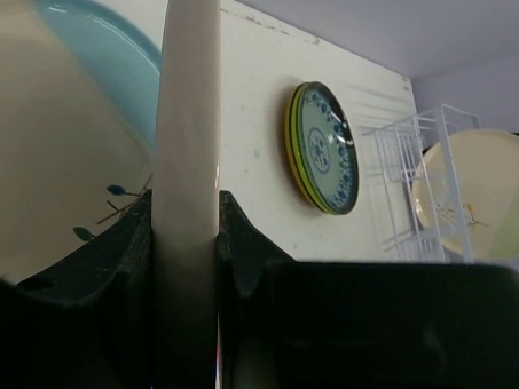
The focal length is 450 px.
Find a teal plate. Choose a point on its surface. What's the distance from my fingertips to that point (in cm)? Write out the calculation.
Where the fingertips would meet: at (187, 198), depth ≈ 14.9 cm
Teal plate: at (324, 134), depth ≈ 52.1 cm
Forward = object depth - fingertip depth = 52.1 - 14.9 = 37.2 cm
Right of the fingertips ≈ 14.5 cm
Down from the fingertips ≈ -3.3 cm
Distance = √(forward² + right² + down²) = √(37.2² + 14.5² + (-3.3)²) = 40.1 cm
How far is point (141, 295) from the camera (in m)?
0.09
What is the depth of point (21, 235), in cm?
24.0
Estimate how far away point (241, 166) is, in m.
0.41
